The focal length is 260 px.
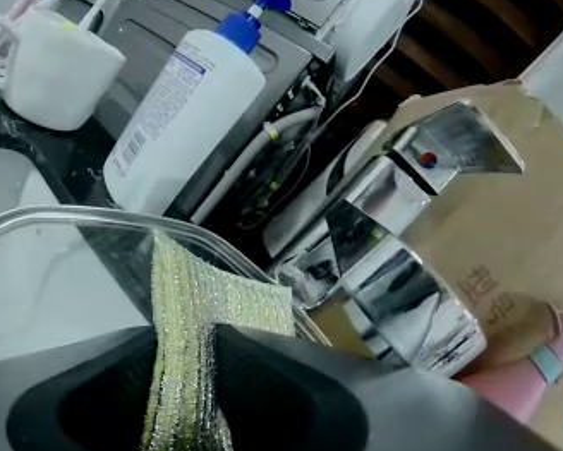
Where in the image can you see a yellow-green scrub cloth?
[175, 444]

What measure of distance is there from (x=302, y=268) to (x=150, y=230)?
0.331 feet

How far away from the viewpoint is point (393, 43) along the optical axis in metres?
0.698

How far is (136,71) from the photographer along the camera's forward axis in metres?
0.463

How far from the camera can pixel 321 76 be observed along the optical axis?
0.484 meters

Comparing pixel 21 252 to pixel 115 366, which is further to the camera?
pixel 21 252

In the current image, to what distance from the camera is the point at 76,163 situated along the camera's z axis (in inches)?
6.42

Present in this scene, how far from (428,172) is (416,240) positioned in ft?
0.263

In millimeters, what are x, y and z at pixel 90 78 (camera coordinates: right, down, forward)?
(-150, -122, 151)

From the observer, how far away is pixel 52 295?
5.67 inches

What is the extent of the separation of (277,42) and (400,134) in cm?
40.3

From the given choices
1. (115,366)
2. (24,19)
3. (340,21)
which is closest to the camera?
(115,366)

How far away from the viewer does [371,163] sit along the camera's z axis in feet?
0.534

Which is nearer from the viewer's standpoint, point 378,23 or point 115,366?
point 115,366

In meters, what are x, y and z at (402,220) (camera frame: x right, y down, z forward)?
(0.074, -0.002, 0.161)

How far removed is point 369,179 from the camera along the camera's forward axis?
0.159 meters

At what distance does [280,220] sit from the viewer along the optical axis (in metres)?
1.195

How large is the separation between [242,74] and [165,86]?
0.056m
